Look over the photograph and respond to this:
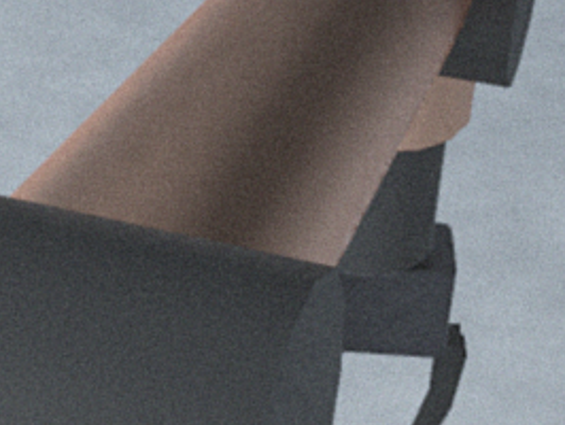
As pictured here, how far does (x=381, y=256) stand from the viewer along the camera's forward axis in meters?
0.687

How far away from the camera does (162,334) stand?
0.903 feet

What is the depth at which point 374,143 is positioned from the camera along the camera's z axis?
44.4 cm

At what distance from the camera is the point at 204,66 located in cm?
40.7

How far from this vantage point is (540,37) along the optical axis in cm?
166.6
